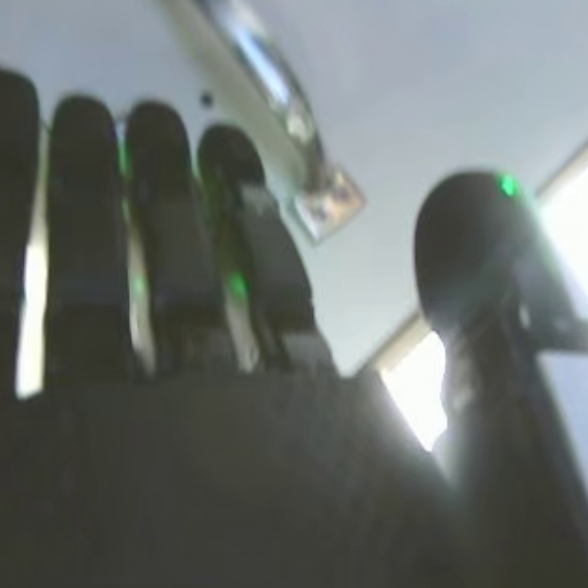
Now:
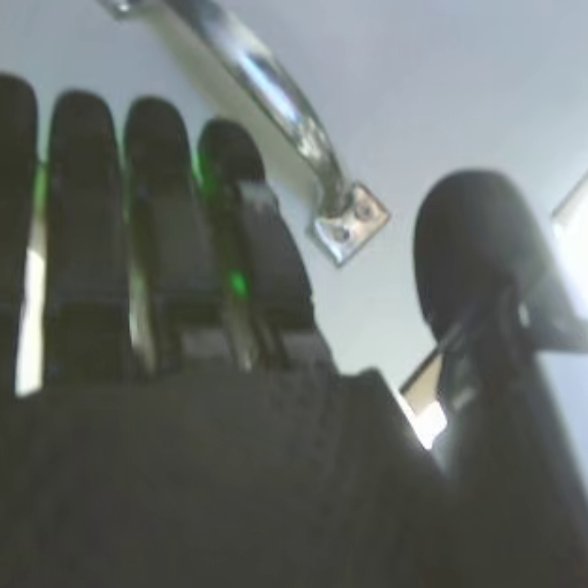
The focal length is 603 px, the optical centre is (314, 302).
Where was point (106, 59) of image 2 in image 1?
[111, 26]
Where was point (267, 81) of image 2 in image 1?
[263, 63]
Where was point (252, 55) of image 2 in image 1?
[251, 37]
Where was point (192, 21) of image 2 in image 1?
[198, 0]
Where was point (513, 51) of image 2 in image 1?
[487, 63]
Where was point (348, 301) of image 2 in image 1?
[321, 278]
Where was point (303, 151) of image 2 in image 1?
[290, 131]
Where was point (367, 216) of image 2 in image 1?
[344, 201]
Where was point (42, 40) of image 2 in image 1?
[51, 1]
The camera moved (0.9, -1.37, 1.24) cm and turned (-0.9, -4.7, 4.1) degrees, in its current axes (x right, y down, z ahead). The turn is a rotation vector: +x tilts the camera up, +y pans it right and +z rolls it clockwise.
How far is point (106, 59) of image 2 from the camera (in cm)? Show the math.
Match in image 1: (111, 26)
Lens distortion: small
Corrected for the turn = (111, 26) rotated by (0.9, 4.7, -4.1) degrees = (144, 35)
Disparity in x = 144 − 106 = 38 px
Pixels from centre = 144 − 314 = -170 px
Depth = (focal length × move right − pixels from centre × move ahead) ÷ disparity = (603 × 0.9 − (-170) × 1.24) ÷ 38 = (542.7 − (-210.8)) ÷ 38 = 753.5 ÷ 38 = 19.8 cm
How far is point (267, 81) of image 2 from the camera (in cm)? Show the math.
Match in image 1: (263, 63)
Lens distortion: small
Corrected for the turn = (263, 63) rotated by (0.9, 4.7, -4.1) degrees = (295, 56)
Disparity in x = 295 − 267 = 28 px
Pixels from centre = 295 − 314 = -19 px
Depth = (focal length × move right − pixels from centre × move ahead) ÷ disparity = (603 × 0.9 − (-19) × 1.24) ÷ 28 = (542.7 − (-23.56)) ÷ 28 = 566.26 ÷ 28 = 20.2 cm
